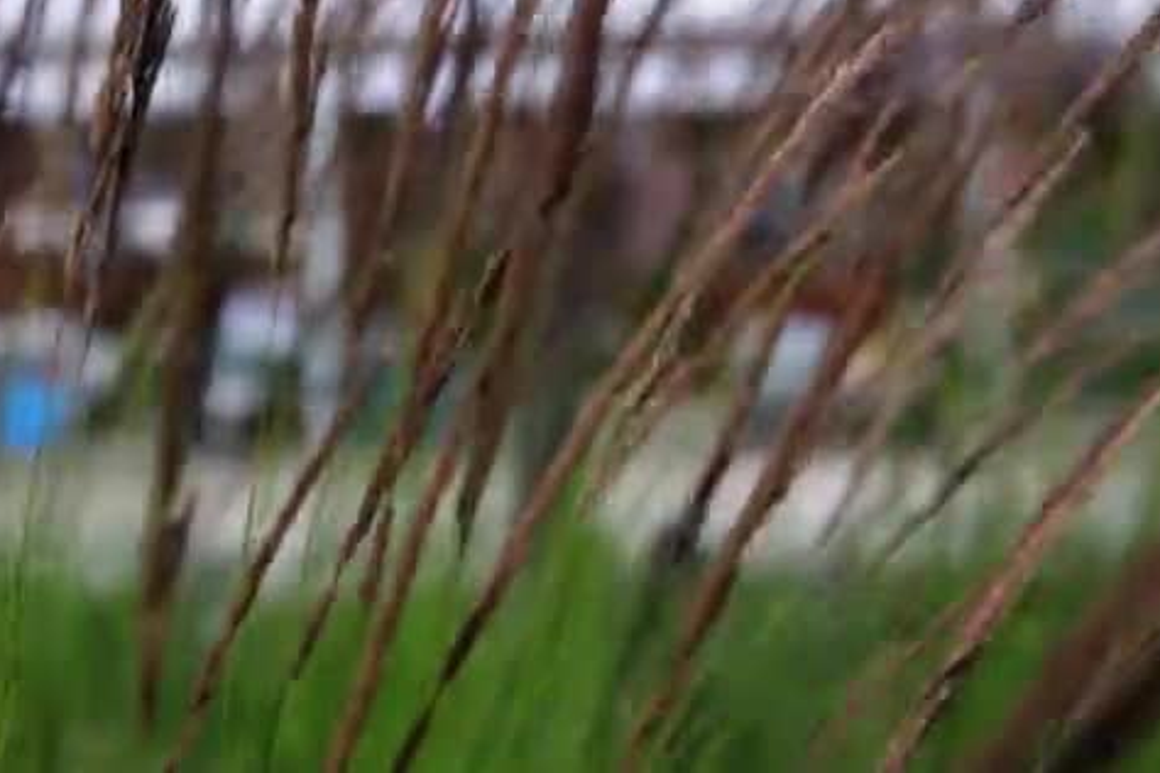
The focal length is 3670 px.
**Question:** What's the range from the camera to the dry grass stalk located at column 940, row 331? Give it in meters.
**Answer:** 1.68

